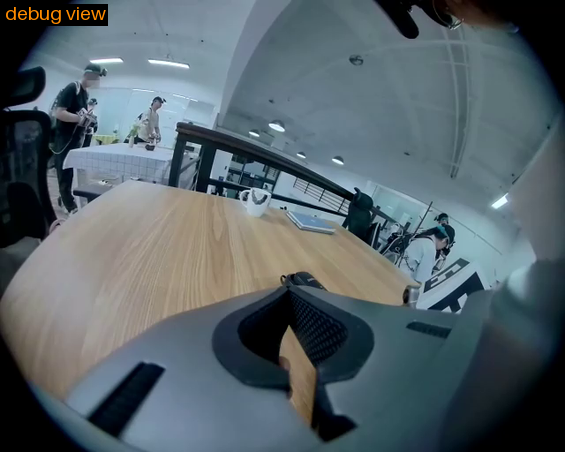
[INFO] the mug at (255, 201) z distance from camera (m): 0.44
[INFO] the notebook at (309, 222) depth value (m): 0.59
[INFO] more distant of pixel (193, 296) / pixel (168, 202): pixel (168, 202)
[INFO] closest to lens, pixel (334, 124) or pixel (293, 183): pixel (334, 124)
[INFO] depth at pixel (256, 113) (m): 3.83
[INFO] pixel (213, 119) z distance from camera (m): 3.07
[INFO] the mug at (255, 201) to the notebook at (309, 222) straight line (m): 0.27
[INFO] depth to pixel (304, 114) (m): 3.38
